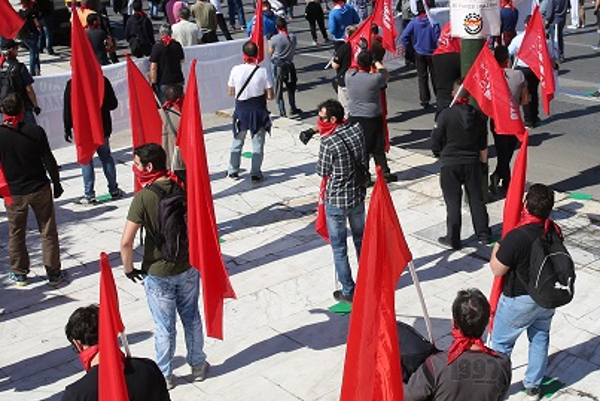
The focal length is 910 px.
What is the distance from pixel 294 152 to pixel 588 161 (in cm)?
397

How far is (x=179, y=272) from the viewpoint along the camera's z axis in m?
6.45

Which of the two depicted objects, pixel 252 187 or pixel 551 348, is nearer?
pixel 551 348

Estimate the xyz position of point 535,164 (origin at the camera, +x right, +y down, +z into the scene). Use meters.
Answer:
(3.06, -0.46, 11.65)

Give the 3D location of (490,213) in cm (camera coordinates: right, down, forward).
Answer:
(208, 15, 985)

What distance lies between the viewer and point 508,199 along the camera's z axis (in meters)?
6.87

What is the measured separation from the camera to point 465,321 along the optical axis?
167 inches

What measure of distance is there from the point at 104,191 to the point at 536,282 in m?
6.96

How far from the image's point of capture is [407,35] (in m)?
15.4

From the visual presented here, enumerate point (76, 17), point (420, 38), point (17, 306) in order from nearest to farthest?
point (17, 306) < point (76, 17) < point (420, 38)

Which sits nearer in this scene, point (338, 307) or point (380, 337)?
point (380, 337)

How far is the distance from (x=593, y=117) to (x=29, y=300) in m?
8.89

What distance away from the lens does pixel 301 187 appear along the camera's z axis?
11162mm

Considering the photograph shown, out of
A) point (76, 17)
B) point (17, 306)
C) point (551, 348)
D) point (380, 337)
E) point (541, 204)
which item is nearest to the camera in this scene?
point (380, 337)

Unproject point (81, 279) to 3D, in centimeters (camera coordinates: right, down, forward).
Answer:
(-201, 72, 884)

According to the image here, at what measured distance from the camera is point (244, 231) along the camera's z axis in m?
9.79

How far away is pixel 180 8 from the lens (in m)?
15.6

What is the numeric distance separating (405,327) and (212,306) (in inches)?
89.0

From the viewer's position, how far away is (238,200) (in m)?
10.8

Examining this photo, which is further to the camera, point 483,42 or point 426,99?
point 426,99

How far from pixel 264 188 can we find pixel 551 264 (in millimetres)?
5974

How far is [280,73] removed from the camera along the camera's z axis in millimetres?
13557

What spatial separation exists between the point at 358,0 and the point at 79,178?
28.8ft
